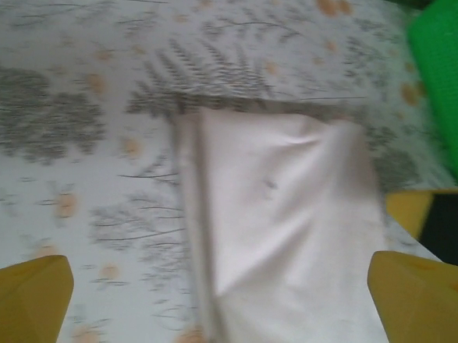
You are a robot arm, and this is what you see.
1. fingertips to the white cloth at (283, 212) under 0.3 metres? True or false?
true
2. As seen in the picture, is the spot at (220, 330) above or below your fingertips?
below
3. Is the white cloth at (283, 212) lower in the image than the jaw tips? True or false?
false
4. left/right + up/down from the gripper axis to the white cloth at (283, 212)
right: 0.055 metres, then down: 0.078 metres
